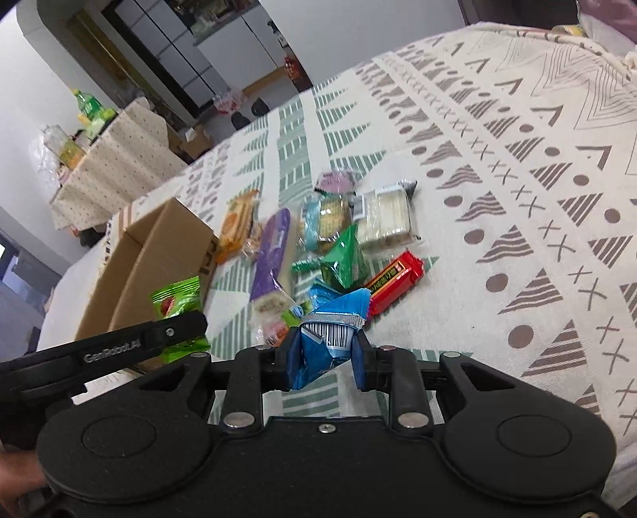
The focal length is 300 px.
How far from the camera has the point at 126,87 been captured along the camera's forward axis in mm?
2273

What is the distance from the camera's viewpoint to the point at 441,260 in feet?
0.732

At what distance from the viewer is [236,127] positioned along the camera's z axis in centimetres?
194.8

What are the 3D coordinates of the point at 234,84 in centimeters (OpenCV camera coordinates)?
(-85.9, -165.6, 232.8)

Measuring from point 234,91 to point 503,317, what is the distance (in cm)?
275.0

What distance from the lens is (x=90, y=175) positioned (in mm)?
725

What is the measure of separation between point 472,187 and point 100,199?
3.466ft

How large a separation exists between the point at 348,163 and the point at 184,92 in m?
3.397

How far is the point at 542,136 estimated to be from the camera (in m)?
0.227

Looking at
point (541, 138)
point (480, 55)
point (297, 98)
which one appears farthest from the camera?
point (297, 98)

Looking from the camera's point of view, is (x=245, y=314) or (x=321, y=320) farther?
(x=245, y=314)

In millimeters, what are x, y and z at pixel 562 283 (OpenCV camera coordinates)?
(163, 15, 158)

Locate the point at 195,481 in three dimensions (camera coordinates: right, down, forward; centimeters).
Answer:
(-2.3, 3.8, 3.7)

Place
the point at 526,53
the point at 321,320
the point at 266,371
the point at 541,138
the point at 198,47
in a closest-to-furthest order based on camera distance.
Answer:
1. the point at 266,371
2. the point at 321,320
3. the point at 541,138
4. the point at 526,53
5. the point at 198,47

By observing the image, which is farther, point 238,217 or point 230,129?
point 230,129

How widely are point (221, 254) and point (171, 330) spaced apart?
230mm

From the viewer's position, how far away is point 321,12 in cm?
105.1

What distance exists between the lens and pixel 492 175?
0.241 meters

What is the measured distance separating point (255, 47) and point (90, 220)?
2.154 metres

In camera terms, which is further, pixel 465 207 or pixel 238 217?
pixel 238 217

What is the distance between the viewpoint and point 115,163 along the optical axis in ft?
2.541

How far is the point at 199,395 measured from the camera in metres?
0.071

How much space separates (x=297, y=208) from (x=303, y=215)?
6.9 centimetres
